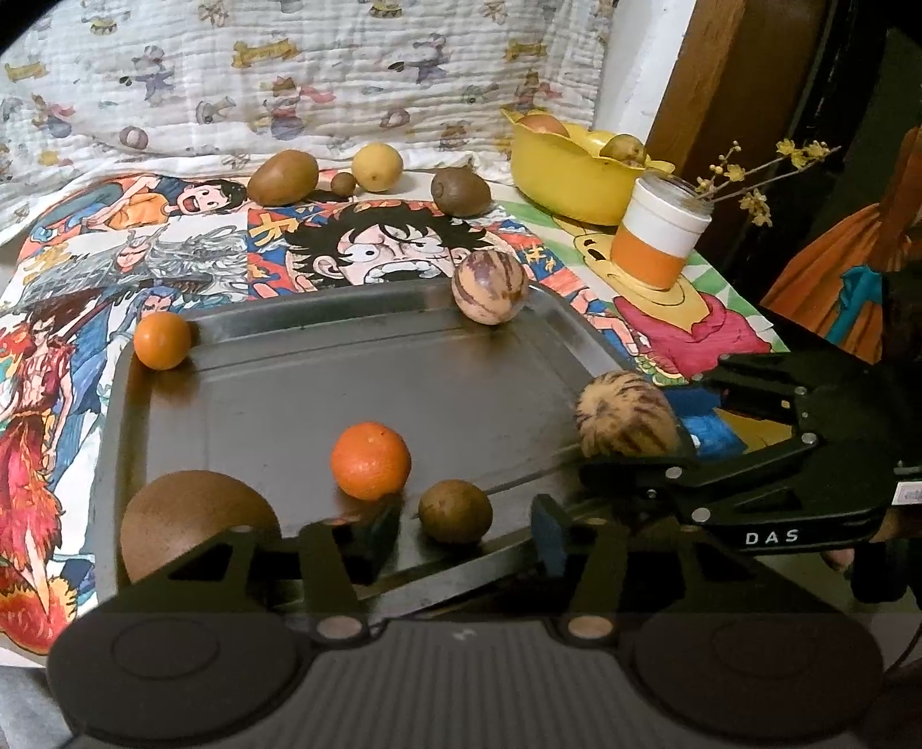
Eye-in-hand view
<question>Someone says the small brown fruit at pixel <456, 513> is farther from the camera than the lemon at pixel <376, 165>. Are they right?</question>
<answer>no</answer>
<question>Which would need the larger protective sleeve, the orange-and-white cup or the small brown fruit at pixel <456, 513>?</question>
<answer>the orange-and-white cup</answer>
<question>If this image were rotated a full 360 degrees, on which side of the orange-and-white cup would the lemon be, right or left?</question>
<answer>left</answer>
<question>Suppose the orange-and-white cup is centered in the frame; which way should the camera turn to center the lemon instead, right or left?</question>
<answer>left</answer>
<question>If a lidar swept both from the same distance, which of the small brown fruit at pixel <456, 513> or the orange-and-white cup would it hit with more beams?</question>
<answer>the orange-and-white cup</answer>
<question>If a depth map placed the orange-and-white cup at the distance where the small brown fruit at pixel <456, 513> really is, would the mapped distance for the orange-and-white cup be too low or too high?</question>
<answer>too low</answer>
